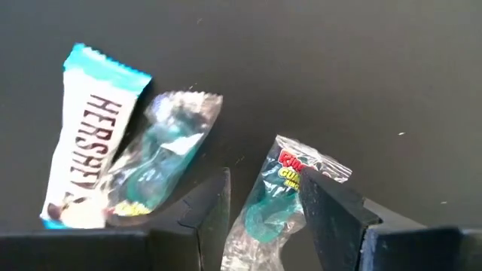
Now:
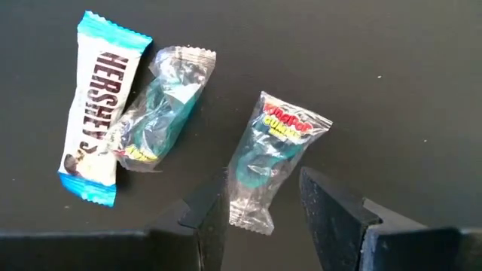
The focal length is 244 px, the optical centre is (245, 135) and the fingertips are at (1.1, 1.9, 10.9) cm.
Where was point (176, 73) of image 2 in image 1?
[175, 122]
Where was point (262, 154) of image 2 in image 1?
[275, 208]
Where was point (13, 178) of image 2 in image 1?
out of view
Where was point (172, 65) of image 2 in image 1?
[172, 113]
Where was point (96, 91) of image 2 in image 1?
[85, 139]
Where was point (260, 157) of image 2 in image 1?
[273, 213]
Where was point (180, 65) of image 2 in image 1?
[180, 113]
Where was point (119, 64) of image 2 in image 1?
[111, 110]
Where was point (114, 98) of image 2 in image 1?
[104, 146]
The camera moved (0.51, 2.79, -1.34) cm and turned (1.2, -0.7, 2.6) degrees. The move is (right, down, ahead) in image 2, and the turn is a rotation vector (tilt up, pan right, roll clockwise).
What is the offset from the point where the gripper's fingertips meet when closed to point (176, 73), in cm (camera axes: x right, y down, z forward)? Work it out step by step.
Same point in image 1: (175, 122)
Lens distortion: small
With the camera's turn undone = (175, 122) rotated by (-1.2, 0.7, -2.6) degrees = (178, 130)
Parallax in y = 130 − 73 = 57 px
Pixels from centre = 130 − 135 = -5 px
Depth = (focal length × move down − pixels from centre × move ahead) / parallax = (244 × 2.79 − (-5) × (-1.34)) / 57 = (680.76 − 6.7) / 57 = 674.06 / 57 = 11.8 cm
Right of the camera = (x − centre x) × depth / focal length = (176 − 245) × 11.8 / 244 = -3.3 cm
Down from the camera = (y − centre y) × depth / focal length = (73 − 135) × 11.8 / 244 = -3.0 cm
From the fingertips = (right, down, depth) − fingertips = (-3.3, -3.0, 11.8) − (1.1, 1.9, 10.9) = (-4.4, -4.9, 0.9) cm
Between the fingers? no
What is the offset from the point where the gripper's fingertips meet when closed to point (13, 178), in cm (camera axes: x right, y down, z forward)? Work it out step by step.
Same point in image 1: out of view, so can't triangulate
Depth ≈ 14.0 cm
Right of the camera ≈ -13.5 cm
Down from the camera ≈ 2.5 cm
From the fingertips = (right, down, depth) − fingertips = (-13.5, 2.5, 14.0) − (1.1, 1.9, 10.9) = (-14.6, 0.6, 3.1) cm
Between the fingers? no
